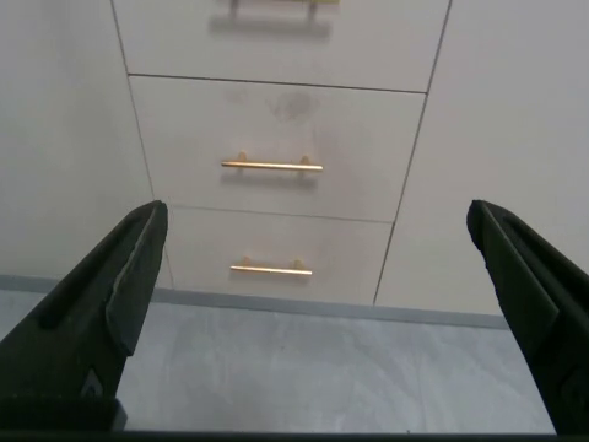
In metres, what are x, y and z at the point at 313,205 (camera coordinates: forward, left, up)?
(0.695, -0.032, 0.026)

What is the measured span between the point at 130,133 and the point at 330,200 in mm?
340

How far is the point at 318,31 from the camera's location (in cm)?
50.6

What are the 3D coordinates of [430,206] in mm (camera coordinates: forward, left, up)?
(683, -231, 24)

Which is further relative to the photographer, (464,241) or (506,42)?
(464,241)

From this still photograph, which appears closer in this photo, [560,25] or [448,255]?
[560,25]

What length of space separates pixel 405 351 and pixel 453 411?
14.3cm

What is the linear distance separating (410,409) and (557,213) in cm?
45.1

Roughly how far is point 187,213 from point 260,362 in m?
0.355

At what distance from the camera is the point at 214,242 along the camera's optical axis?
30.31 inches

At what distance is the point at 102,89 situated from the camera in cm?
57.0

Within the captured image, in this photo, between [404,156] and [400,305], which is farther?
[400,305]

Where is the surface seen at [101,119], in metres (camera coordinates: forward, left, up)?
(0.604, 0.297, 0.155)

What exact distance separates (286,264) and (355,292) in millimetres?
166

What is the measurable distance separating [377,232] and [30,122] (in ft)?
1.988

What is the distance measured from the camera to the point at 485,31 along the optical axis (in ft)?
1.630

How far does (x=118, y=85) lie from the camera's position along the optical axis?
1.849ft

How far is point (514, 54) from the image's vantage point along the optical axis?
0.514m

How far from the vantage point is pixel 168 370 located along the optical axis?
821 millimetres

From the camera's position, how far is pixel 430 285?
819 millimetres

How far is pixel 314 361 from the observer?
83.6 centimetres
